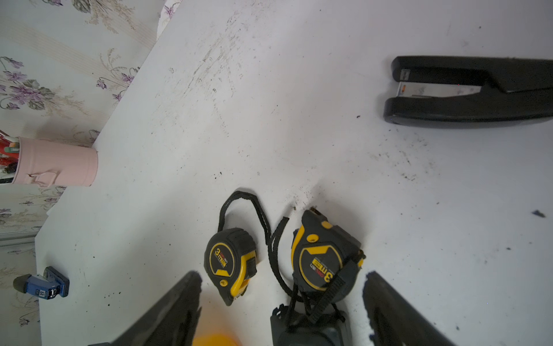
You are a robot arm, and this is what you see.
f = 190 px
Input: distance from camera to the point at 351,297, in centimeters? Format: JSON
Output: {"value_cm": 18.9}
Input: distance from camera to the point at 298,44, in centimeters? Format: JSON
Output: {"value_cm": 24.1}
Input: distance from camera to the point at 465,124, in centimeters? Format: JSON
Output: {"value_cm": 14.4}
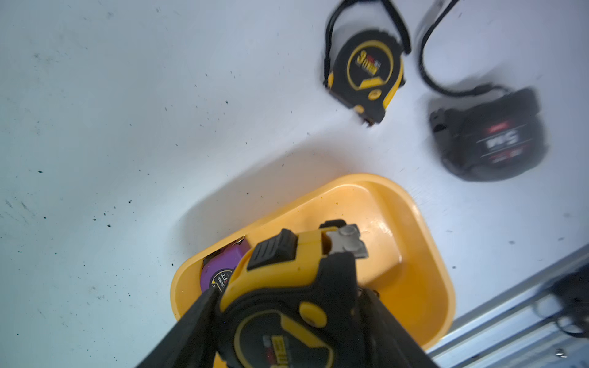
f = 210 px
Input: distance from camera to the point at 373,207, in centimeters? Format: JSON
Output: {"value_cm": 22.9}
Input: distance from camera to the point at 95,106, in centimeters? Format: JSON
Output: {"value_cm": 24.8}
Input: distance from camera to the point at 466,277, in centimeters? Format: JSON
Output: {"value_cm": 23.1}
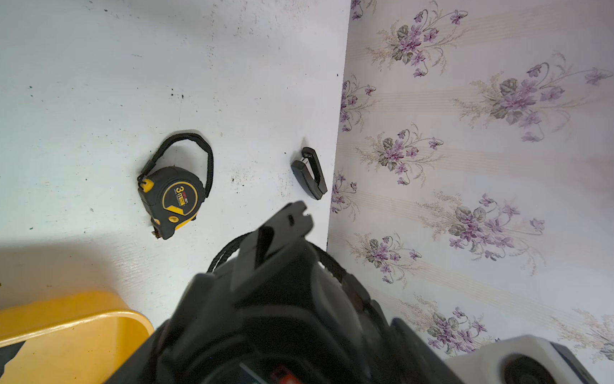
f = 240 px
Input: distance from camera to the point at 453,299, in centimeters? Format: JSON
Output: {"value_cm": 53.6}
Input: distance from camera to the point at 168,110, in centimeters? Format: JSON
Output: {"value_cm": 25.9}
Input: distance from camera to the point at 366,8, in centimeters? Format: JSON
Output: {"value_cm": 55.5}
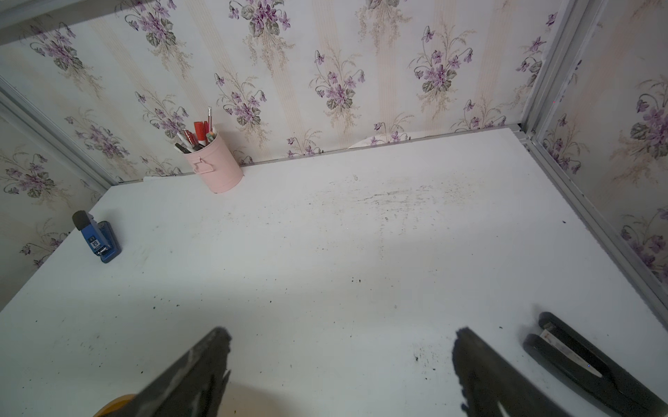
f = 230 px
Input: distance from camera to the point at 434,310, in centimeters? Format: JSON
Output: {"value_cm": 32.7}
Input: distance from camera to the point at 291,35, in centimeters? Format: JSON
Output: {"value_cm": 46.6}
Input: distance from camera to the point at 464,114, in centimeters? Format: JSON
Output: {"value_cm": 55.8}
